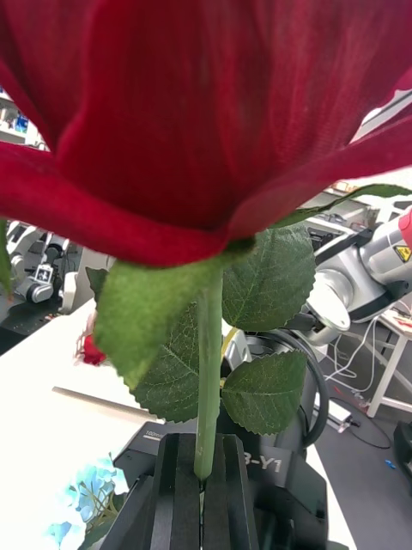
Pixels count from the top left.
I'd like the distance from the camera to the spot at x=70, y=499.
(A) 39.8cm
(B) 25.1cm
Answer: (A) 39.8cm
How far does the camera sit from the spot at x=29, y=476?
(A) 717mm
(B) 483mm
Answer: (B) 483mm
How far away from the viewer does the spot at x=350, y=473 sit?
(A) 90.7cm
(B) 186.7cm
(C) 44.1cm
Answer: (B) 186.7cm
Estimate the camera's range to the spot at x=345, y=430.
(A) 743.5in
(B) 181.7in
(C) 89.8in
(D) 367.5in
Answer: (C) 89.8in
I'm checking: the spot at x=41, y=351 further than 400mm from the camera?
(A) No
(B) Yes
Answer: (B) Yes
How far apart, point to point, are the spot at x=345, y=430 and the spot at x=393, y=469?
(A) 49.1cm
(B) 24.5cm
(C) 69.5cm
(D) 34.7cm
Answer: (D) 34.7cm
